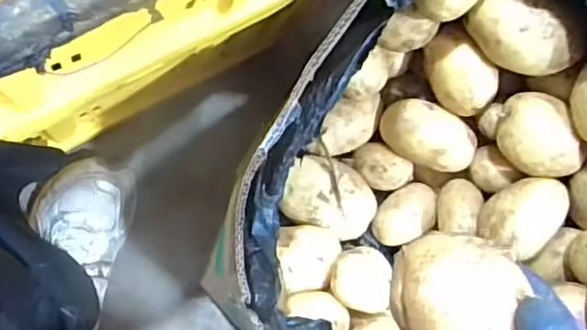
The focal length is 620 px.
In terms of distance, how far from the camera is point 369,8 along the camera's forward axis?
519 mm

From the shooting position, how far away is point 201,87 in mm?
760

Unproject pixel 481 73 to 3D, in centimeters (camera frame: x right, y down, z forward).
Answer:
(19.8, -9.7, 68.5)

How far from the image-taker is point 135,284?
71.0 cm

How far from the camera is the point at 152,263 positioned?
0.716m

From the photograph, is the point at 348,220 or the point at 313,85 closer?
the point at 313,85

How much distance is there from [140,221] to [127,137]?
0.103m

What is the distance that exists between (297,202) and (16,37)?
0.473 meters

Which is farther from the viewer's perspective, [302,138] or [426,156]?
[426,156]

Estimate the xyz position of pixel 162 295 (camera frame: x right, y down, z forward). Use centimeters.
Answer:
(-15.7, 15.6, 71.8)

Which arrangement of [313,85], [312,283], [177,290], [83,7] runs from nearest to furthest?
1. [83,7]
2. [313,85]
3. [312,283]
4. [177,290]

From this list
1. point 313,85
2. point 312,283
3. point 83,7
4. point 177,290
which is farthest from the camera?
point 177,290

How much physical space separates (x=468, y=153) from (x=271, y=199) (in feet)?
0.939

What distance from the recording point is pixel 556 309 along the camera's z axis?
1.196 feet

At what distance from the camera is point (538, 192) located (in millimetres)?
653

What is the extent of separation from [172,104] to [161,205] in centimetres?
12.5

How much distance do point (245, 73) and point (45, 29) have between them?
47.3cm

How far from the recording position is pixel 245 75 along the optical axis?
0.752m

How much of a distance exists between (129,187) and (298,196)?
0.635ft

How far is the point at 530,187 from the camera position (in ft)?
2.173

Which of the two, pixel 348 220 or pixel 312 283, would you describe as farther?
pixel 348 220

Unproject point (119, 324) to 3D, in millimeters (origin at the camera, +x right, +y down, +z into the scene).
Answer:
(-206, 188, 706)

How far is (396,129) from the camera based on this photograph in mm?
723
